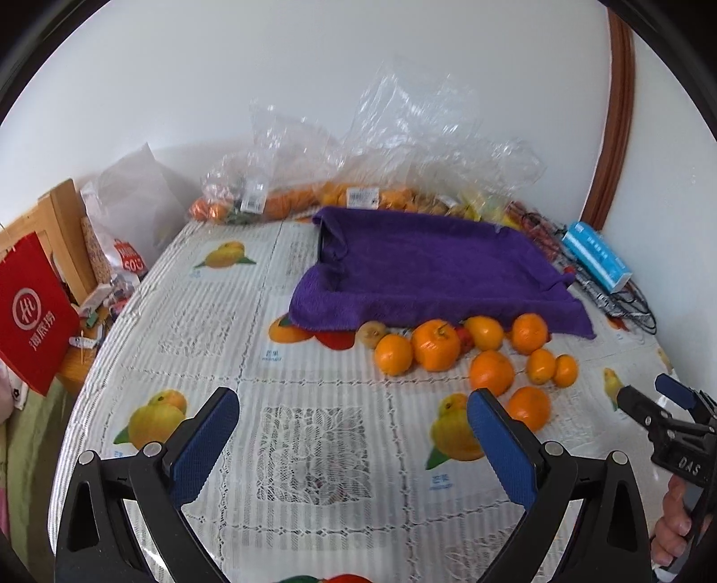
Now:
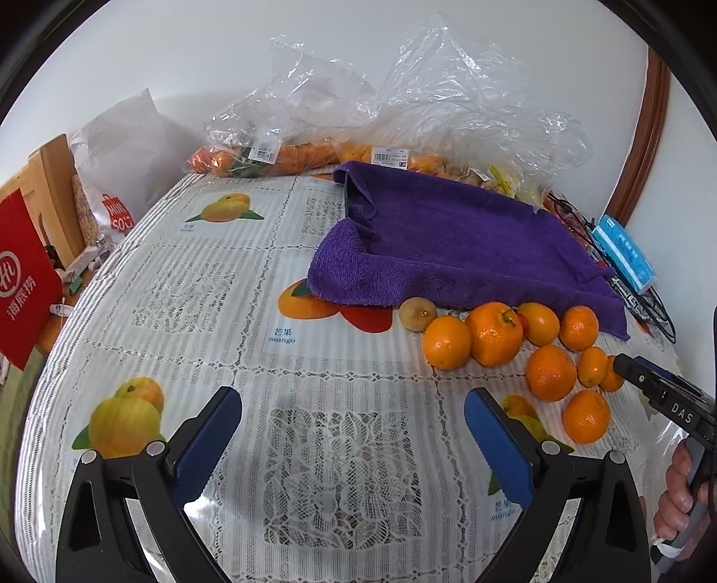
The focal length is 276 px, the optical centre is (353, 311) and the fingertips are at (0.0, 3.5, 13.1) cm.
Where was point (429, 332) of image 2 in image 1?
[378, 348]
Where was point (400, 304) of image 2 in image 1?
[359, 327]
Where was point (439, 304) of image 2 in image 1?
[391, 324]
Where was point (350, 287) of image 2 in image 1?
[320, 317]
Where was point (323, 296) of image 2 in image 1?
[301, 325]
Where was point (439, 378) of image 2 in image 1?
[390, 382]
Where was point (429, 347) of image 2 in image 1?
[379, 359]
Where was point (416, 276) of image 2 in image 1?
[369, 305]
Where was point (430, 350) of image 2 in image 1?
[379, 361]
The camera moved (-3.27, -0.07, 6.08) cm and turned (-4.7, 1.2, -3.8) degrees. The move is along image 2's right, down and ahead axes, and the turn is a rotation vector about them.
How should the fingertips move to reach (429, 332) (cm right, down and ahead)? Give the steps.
Same point in image 1: (378, 348)
Lens distortion: small
Corrected for the turn = (378, 348) rotated by (4.7, -1.2, 3.8) degrees = (370, 326)
Shift in x = 370 - 429 = -59 px
Pixels from centre = 370 - 353 = 17 px
Depth = (focal length * move right - pixels from centre * move ahead) / shift = (276 * (-3.27) - 17 * 6.08) / (-59) = (-902.52 - 103.36) / (-59) = -1005.88 / (-59) = 17.0 cm
Right of the camera = (x - centre x) * depth / focal length = (429 - 353) * 17.0 / 276 = 4.7 cm
Down from the camera = (y - centre y) * depth / focal length = (332 - 311) * 17.0 / 276 = 1.3 cm
Offset = (right, down, depth) - fingertips = (4.7, 1.3, 17.0) - (0.0, 3.5, 13.1) = (4.7, -2.2, 3.9) cm
Between the fingers? no
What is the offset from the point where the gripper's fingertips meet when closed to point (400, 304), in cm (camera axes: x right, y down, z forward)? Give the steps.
Same point in image 1: (359, 327)
Lens distortion: small
Corrected for the turn = (359, 327) rotated by (4.7, -1.2, 3.8) degrees = (353, 305)
Shift in x = 353 - 400 = -47 px
Pixels from centre = 353 - 353 = 0 px
Depth = (focal length * move right - pixels from centre * move ahead) / shift = (276 * (-3.27) - 0 * 6.08) / (-47) = (-902.52 - 0) / (-47) = -902.52 / (-47) = 19.2 cm
Right of the camera = (x - centre x) * depth / focal length = (400 - 353) * 19.2 / 276 = 3.3 cm
Down from the camera = (y - centre y) * depth / focal length = (304 - 311) * 19.2 / 276 = -0.5 cm
Offset = (right, down, depth) - fingertips = (3.3, -0.5, 19.2) - (0.0, 3.5, 13.1) = (3.3, -4.0, 6.1) cm
Between the fingers? no
